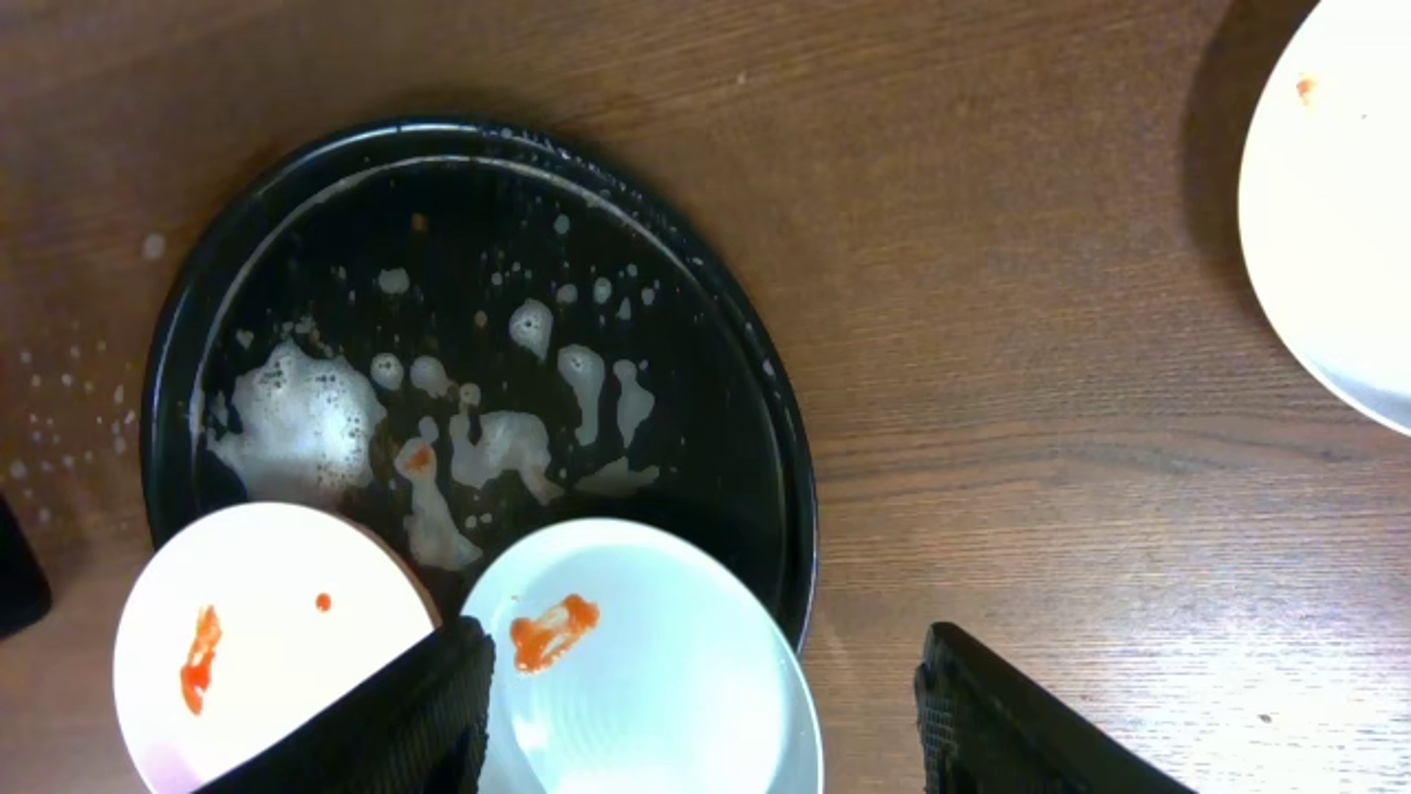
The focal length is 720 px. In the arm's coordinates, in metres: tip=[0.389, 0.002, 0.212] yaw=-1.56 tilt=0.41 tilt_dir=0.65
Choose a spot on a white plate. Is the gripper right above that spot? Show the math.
White plate: pixel (669, 709)
Spot straight below the gripper: (830, 425)
Error right in the picture ≈ -0.069 m
Error up in the picture ≈ -0.133 m
Picture right, in the arm's axes = (cos(yaw), sin(yaw)) = (cos(-1.56), sin(-1.56)) = (0.011, -1.000)
Picture up, in the arm's axes = (-sin(yaw), cos(yaw)) = (1.000, 0.011)
Move = error right × picture right + error up × picture up = -0.069 × (0.011, -1.000) + (-0.133) × (1.000, 0.011) = (-0.134, 0.068) m
Target = tip + move = (0.389, 0.002) + (-0.134, 0.068) = (0.255, 0.070) m
Distance to move = √((-0.134)² + 0.068²) = 0.150 m
Lined up (within 0.02 m)? 0.150 ≥ 0.02, so no
